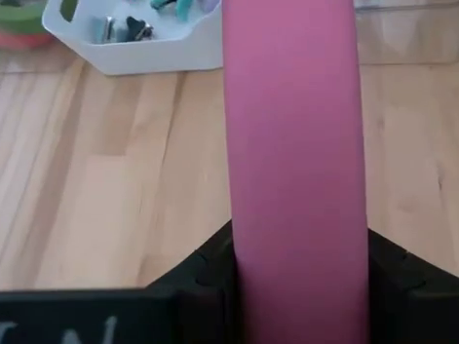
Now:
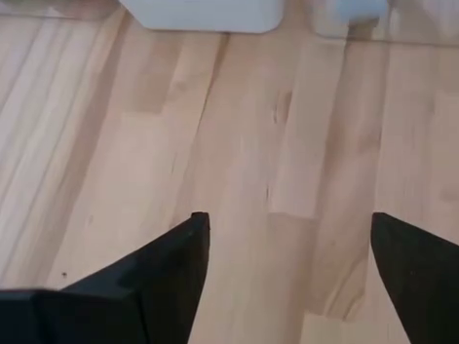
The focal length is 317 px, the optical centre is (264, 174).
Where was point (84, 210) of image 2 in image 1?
[53, 260]
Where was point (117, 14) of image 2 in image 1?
[77, 63]
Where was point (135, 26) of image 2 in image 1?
[95, 74]
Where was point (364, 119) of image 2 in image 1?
hidden
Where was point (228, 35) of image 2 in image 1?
[185, 74]
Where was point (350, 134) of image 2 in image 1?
hidden
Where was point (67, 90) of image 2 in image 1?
[31, 141]
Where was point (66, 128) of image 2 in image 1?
[32, 179]
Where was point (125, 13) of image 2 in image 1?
[84, 61]
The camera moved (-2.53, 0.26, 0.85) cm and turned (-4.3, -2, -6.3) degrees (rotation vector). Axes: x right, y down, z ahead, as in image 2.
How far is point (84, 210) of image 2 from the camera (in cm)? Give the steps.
Match in image 1: (53, 260)
Lens distortion: small
With the camera's turn undone = (53, 260) rotated by (4.3, 2, 6.3) degrees = (65, 211)
Disparity in x = 65 - 84 = -19 px
Pixels from centre = 65 - 264 = -199 px
Depth = (focal length × move right - pixels from centre × move ahead) / disparity = (317 × (-2.53) - (-199) × 0.85) / (-19) = (-802.01 - (-169.15)) / (-19) = -632.86 / (-19) = 33.3 cm
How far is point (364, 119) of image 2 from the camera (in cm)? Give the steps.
Match in image 1: hidden, so can't triangulate
Estimated depth ≈ 31.0 cm
